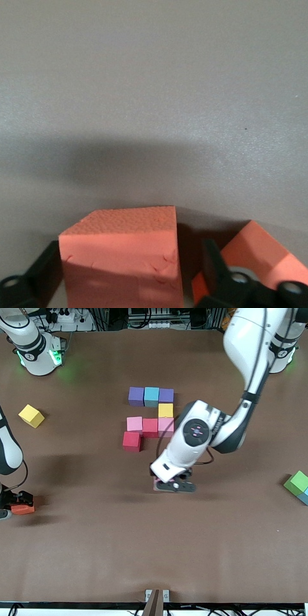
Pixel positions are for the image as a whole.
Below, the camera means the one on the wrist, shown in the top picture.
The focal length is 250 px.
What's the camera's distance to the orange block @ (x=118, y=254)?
The orange block @ (x=118, y=254) is at a depth of 4.8 inches.
